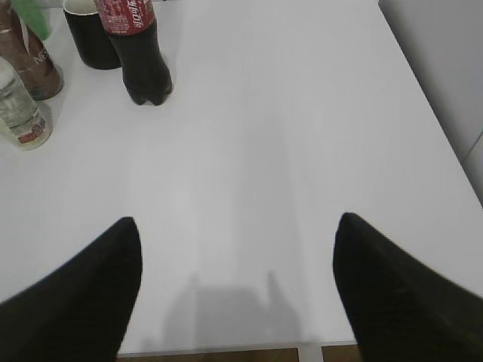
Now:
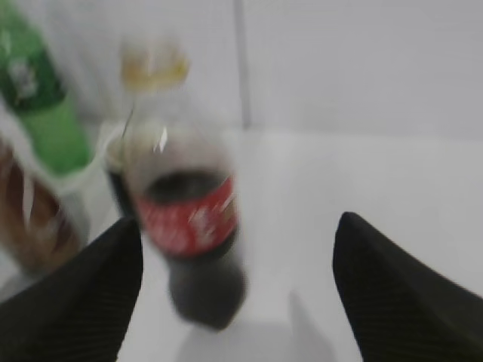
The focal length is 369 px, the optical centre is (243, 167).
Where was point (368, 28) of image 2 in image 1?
out of view
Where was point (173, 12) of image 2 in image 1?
out of view
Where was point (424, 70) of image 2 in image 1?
out of view
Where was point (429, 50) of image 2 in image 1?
out of view
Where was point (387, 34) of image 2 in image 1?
out of view
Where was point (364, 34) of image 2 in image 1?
out of view
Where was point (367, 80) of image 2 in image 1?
out of view
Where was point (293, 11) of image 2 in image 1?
out of view
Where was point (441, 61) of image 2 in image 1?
out of view
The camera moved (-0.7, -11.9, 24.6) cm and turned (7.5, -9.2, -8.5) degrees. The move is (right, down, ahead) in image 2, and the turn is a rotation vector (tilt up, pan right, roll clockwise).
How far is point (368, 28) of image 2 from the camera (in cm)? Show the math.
Same point in image 1: out of view, so can't triangulate
Estimated depth ≈ 37.5 cm
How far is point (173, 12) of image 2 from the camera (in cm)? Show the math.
Same point in image 1: out of view, so can't triangulate
Estimated depth ≈ 40.2 cm
